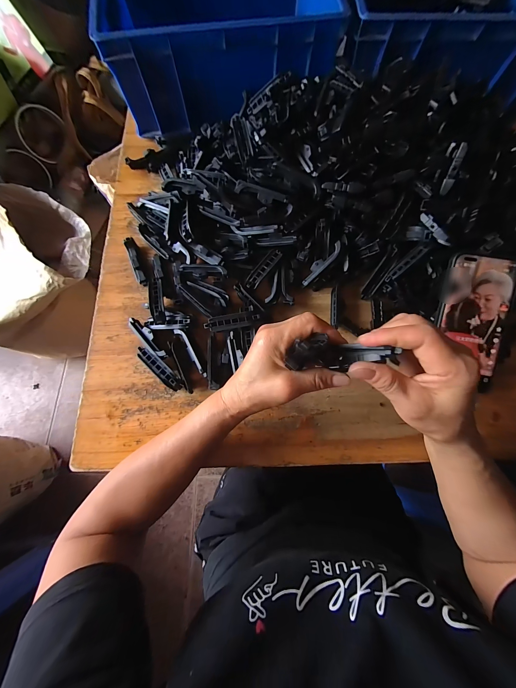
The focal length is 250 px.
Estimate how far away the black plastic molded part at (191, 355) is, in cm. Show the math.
Opposite edges: (175, 328), (206, 376)
Actual span ≈ 7.3 cm
Apparent span = √((206 − 175)² + (376 − 328)²) = 57 px
Depth = focal length × actual span ÷ apparent span = 250 × 7.3 ÷ 57 = 32.0 cm
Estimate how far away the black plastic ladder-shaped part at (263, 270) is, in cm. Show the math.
Opposite edges: (279, 250), (247, 288)
Actual span ≈ 6.8 cm
Apparent span = √((279 − 247)² + (288 − 250)²) = 50 px
Depth = focal length × actual span ÷ apparent span = 250 × 6.8 ÷ 50 = 34.0 cm
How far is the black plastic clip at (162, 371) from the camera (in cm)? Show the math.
Opposite edges: (138, 347), (180, 389)
Actual span ≈ 7.6 cm
Apparent span = √((180 − 138)² + (389 − 347)²) = 59 px
Depth = focal length × actual span ÷ apparent span = 250 × 7.6 ÷ 59 = 32.2 cm
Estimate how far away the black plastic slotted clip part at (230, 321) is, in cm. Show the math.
Opposite edges: (204, 326), (262, 317)
Actual span ≈ 7.7 cm
Apparent span = √((262 − 204)² + (326 − 317)²) = 59 px
Depth = focal length × actual span ÷ apparent span = 250 × 7.7 ÷ 59 = 32.6 cm
